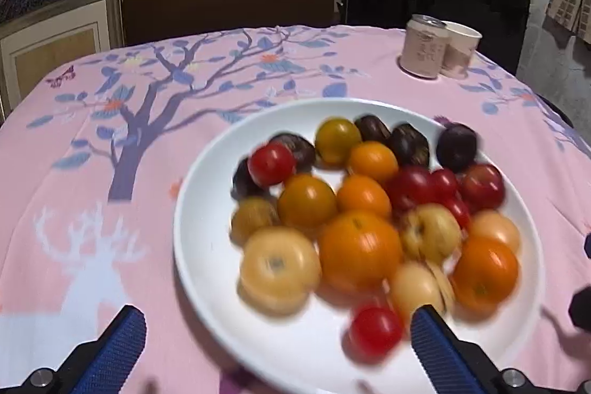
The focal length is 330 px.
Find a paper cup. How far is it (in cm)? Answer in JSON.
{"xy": [463, 41], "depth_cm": 38.8}
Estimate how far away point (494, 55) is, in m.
1.218
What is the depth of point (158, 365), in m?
0.162
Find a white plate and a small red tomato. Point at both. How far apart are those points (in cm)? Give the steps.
White plate: at (298, 354), depth ≈ 16.2 cm
Small red tomato: at (271, 164), depth ≈ 20.8 cm
Gap in the image plane ≈ 10.7 cm
Depth gap = 20.8 - 16.2 = 4.6 cm
Total distance = √(gap in the image plane² + depth gap²) = √(10.7² + 4.6²) = 11.6 cm
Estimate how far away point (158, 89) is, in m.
0.362
